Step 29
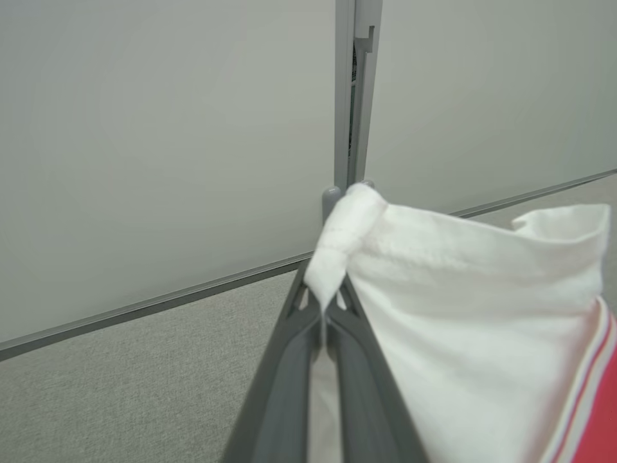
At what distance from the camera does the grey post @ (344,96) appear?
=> roughly 519mm
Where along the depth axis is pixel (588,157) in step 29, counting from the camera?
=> roughly 850mm
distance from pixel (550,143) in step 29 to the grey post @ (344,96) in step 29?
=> roughly 603mm
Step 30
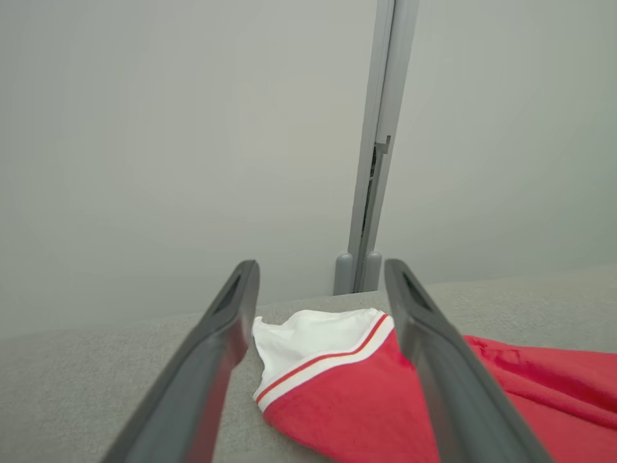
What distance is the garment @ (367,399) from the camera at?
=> roughly 207mm
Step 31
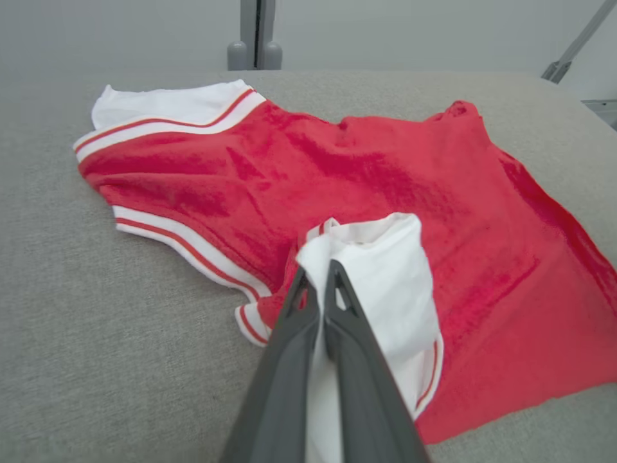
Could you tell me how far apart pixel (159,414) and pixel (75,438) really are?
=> roughly 38mm
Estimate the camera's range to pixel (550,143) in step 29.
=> roughly 755mm
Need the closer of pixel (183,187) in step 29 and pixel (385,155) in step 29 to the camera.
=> pixel (183,187) in step 29
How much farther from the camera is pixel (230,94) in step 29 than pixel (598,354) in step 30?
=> 208mm
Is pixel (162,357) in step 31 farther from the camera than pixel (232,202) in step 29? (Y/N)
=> N
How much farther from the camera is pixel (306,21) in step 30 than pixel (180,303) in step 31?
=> 325mm
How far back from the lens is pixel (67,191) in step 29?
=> roughly 461mm
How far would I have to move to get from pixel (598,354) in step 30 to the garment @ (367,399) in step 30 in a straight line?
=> roughly 222mm
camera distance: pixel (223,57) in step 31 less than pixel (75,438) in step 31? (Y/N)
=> N
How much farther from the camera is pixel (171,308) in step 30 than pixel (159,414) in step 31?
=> 513mm
